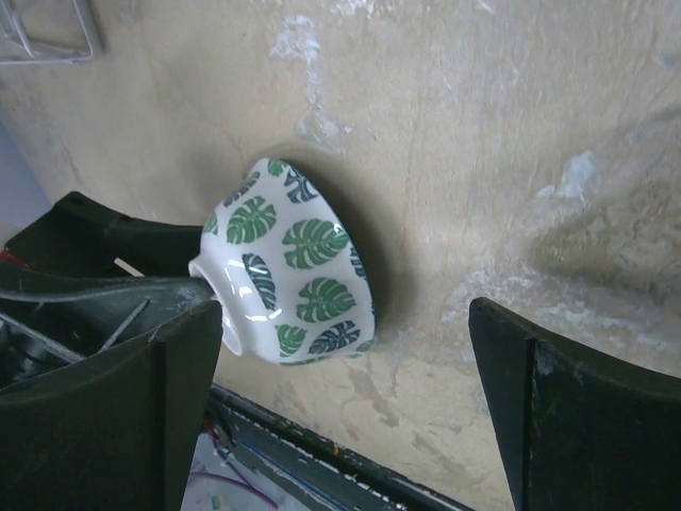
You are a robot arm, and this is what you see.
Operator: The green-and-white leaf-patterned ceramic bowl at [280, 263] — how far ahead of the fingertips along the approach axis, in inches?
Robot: 1.3 in
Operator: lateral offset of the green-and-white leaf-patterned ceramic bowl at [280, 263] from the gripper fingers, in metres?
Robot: 0.028 m left
